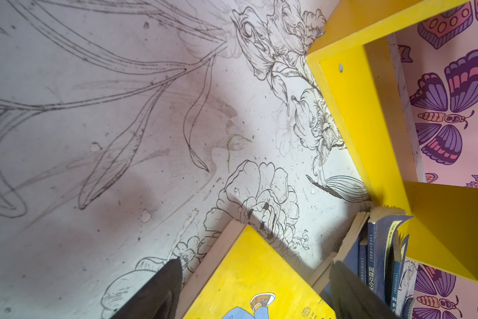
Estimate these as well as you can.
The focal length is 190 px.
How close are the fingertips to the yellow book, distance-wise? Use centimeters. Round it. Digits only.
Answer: 7
